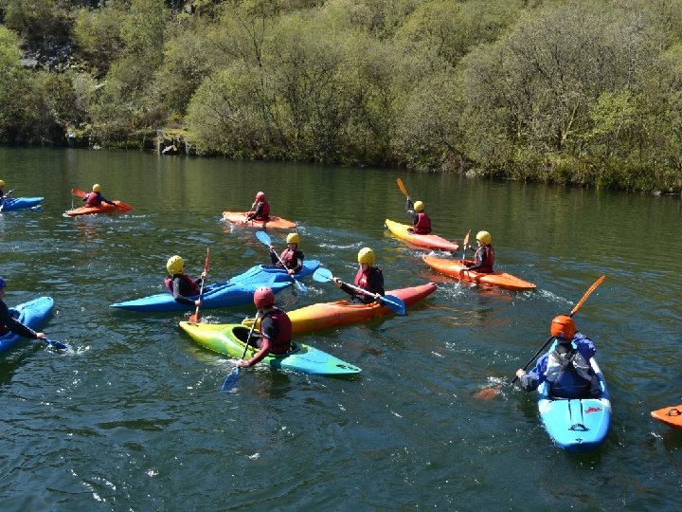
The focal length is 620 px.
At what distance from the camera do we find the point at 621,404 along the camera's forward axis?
865 centimetres

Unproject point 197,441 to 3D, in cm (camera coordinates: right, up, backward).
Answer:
(-174, -225, -753)

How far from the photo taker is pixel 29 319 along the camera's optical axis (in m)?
10.7

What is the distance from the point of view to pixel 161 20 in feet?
236

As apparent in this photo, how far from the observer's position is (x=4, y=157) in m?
43.1

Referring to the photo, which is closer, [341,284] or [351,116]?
[341,284]

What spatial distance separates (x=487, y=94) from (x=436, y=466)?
1383 inches

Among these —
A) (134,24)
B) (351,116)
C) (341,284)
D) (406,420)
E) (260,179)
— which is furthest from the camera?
(134,24)

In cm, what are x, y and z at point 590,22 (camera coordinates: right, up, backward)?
(1400, 1309, -3475)

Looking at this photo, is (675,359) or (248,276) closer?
(675,359)

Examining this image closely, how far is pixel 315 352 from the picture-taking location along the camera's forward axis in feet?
31.5

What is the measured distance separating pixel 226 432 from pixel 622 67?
33775 mm

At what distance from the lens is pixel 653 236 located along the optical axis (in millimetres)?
21203

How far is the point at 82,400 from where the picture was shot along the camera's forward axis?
8.42m

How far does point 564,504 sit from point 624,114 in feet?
103

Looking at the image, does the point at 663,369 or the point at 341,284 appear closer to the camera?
the point at 663,369

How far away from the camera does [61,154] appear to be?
4909 centimetres

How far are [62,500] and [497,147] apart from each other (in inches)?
1423

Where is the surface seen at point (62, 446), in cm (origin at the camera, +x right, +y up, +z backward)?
(-329, -225, -733)

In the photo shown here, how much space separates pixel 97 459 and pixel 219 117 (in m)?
45.7

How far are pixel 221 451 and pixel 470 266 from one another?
8.90 m

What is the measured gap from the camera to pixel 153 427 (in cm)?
779

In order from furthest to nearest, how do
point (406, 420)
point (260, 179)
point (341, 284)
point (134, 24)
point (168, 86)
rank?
1. point (134, 24)
2. point (168, 86)
3. point (260, 179)
4. point (341, 284)
5. point (406, 420)
